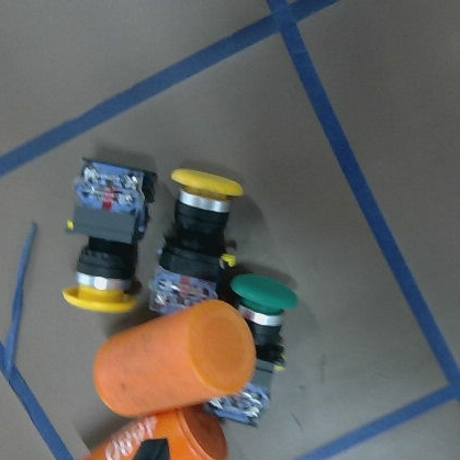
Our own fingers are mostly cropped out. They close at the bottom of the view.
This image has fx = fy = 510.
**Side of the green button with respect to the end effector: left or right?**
Left.

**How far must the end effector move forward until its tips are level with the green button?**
11.7 centimeters.

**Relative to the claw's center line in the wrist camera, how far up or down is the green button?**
2.8 centimeters up.

